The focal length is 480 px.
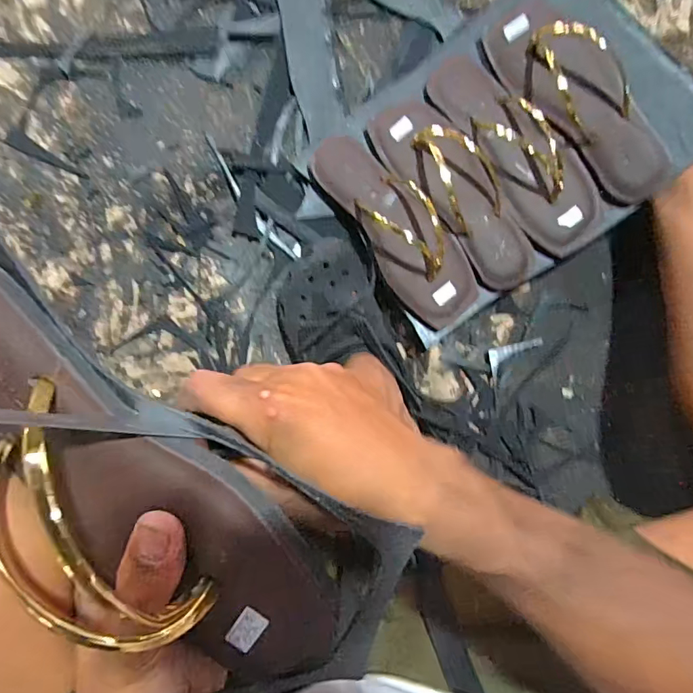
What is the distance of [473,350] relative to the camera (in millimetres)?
566

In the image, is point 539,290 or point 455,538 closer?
point 455,538

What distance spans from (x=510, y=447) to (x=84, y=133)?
59.3cm

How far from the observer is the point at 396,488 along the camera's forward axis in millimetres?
233

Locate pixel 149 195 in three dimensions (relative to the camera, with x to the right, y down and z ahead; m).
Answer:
(-0.212, -0.163, 0.513)

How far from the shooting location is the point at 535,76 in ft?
1.628

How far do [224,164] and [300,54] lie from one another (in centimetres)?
14.8

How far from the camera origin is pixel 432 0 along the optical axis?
536 mm

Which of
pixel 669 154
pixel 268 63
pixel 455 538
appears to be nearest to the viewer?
pixel 455 538

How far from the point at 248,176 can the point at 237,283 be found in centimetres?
11.8

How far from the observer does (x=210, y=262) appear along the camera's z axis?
0.530m

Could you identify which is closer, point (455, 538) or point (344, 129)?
point (455, 538)

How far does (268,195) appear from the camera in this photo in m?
0.526

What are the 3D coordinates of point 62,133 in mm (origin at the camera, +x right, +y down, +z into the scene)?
(-304, -227, 507)

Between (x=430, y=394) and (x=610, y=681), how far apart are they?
33.8 centimetres

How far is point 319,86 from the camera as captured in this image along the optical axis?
0.528 metres

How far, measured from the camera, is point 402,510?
23.1 centimetres

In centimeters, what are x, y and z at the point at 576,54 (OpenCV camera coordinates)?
(23.2, -29.4, 47.8)

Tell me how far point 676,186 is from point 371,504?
466mm

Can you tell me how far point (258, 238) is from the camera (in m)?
0.529

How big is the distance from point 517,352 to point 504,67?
31.4 cm

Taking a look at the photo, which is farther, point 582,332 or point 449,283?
point 582,332

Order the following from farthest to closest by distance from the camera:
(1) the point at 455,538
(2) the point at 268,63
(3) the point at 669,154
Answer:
(2) the point at 268,63
(3) the point at 669,154
(1) the point at 455,538
